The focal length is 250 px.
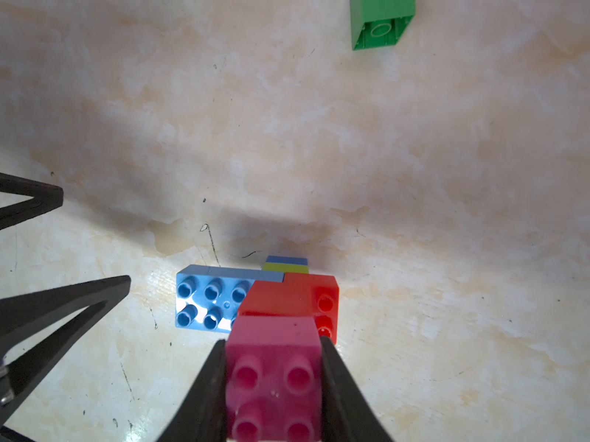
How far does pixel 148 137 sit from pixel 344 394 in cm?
21.4

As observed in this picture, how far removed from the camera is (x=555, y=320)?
201 millimetres

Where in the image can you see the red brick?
[285, 297]

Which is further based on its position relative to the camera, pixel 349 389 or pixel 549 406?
pixel 549 406

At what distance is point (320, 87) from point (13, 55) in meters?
0.266

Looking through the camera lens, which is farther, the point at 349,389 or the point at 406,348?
the point at 406,348

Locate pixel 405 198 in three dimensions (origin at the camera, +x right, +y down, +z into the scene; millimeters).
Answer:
(82, -16, 196)

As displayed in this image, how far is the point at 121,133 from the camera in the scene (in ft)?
0.638

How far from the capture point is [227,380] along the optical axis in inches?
3.21

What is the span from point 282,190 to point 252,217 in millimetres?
32

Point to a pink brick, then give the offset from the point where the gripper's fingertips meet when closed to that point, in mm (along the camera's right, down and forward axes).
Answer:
(274, 378), offset (1, -3, -20)

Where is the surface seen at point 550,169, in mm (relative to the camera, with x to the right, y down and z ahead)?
(181, -35, 192)

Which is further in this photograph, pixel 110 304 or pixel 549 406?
pixel 549 406

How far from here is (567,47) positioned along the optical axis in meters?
0.185

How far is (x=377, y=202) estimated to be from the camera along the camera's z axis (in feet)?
0.644

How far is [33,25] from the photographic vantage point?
188mm

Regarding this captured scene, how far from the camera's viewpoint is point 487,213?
19.6 cm

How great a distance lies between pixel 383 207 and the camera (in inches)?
7.74

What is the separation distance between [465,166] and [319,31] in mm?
144
